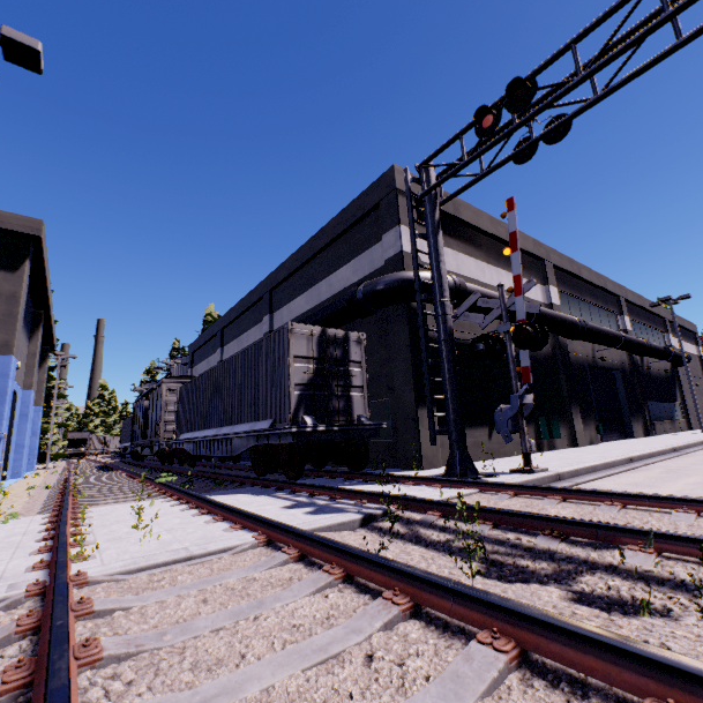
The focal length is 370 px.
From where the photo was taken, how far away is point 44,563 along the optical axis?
12.7ft

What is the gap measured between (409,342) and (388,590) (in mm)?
9931

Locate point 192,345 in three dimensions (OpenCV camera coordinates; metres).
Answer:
(-15.45, -0.58, 35.93)

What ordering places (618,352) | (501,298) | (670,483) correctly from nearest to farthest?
1. (670,483)
2. (501,298)
3. (618,352)

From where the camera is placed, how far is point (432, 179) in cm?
1081

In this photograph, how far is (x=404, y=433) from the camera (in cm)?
1215

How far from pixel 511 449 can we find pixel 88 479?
58.3ft

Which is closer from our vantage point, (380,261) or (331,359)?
(331,359)

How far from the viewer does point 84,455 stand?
194ft

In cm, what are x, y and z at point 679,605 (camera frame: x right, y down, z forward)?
(242, 187, 270)

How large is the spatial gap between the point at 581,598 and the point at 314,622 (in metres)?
2.06

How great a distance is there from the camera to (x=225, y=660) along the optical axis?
2.16 metres

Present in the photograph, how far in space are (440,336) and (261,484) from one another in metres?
6.19

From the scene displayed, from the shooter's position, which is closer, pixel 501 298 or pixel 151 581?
pixel 151 581

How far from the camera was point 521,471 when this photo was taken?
926cm

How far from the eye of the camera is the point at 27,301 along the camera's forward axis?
2019cm

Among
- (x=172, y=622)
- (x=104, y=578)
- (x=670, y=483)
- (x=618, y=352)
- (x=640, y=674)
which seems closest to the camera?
(x=640, y=674)

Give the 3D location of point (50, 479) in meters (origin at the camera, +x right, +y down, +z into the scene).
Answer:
(-15.00, 6.37, 18.40)

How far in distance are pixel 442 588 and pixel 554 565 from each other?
1.72 m

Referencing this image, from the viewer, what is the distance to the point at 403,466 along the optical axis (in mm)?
12063

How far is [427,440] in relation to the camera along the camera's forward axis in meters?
11.8

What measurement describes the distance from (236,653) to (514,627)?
1654 mm
